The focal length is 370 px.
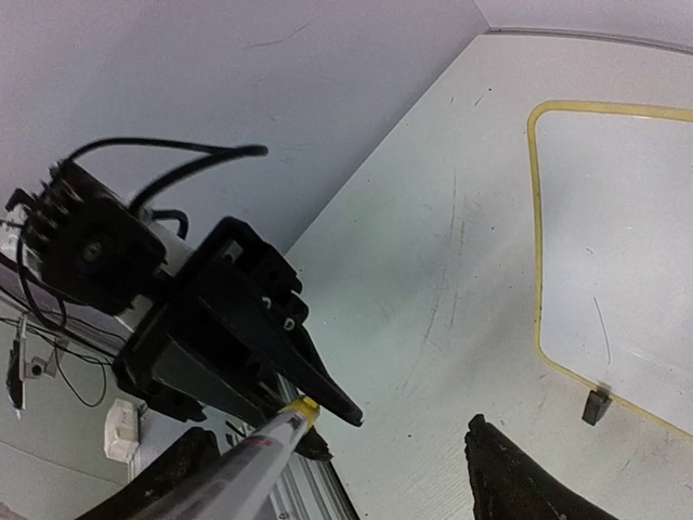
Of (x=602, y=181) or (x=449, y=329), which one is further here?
(x=449, y=329)

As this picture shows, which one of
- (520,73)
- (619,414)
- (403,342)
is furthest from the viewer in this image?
(520,73)

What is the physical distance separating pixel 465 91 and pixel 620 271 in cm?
50.2

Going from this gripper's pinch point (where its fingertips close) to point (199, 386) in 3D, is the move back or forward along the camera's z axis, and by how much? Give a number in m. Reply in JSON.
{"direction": "forward", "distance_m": 0.055}

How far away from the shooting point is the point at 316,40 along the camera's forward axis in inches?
22.45

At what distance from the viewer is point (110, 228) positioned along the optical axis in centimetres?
10.7

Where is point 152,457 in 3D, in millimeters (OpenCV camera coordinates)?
(-418, 441, 687)

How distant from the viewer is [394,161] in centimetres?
61.8

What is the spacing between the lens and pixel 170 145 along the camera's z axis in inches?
22.27

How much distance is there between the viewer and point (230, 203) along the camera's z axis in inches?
25.71

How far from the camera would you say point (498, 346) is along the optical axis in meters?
0.34

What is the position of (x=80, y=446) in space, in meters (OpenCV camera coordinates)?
(-1.214, 0.874, 1.315)

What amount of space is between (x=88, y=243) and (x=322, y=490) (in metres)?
0.39

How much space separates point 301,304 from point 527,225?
0.30 meters

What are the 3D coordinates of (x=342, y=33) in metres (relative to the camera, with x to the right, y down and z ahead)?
(0.008, -0.405, 0.578)

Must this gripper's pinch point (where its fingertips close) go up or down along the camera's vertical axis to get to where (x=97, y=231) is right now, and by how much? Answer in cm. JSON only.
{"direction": "up", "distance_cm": 6.1}

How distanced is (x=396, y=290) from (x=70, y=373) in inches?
40.28

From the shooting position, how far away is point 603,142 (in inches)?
6.26

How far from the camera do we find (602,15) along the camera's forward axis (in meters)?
0.40

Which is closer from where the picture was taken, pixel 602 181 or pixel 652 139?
pixel 652 139

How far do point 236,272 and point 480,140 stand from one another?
46.1 cm

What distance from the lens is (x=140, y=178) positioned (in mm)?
569

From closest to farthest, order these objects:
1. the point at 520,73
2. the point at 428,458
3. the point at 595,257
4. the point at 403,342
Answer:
1. the point at 595,257
2. the point at 428,458
3. the point at 403,342
4. the point at 520,73

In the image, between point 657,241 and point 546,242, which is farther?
point 546,242

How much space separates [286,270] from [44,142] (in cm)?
57.6

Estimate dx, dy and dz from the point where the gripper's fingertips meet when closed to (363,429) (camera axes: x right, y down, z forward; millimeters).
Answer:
(26, 141, 303)

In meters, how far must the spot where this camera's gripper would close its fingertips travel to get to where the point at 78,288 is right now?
0.10
